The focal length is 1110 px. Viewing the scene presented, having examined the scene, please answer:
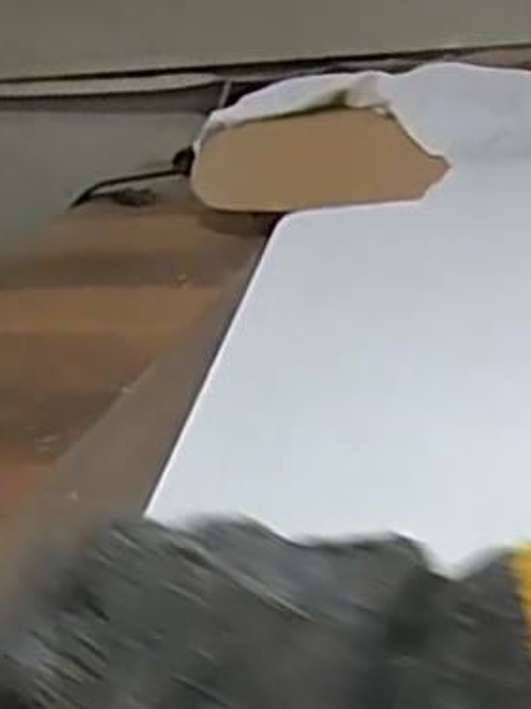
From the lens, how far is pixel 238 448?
80.3 centimetres

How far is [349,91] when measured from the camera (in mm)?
1221

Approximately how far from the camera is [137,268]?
3.804ft

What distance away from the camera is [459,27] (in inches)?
75.07

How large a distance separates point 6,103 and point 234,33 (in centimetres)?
44.5

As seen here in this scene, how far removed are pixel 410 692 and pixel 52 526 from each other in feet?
1.832

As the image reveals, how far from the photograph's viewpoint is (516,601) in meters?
0.204

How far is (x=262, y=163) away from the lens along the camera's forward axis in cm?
117.5

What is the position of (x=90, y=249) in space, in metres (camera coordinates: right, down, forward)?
(-0.192, -0.117, 1.243)

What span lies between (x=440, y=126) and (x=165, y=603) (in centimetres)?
94.3

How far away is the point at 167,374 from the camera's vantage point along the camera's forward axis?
91.1 centimetres

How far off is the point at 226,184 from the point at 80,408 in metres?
0.403

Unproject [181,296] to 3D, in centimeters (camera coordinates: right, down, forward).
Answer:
(-7.8, -5.5, 105.4)

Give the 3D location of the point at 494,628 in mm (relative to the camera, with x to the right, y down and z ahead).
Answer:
(42, 50, 203)

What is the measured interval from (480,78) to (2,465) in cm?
64.8

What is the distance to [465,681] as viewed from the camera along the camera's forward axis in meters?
0.200

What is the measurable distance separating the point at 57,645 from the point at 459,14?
5.943ft

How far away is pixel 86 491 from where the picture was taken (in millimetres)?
776
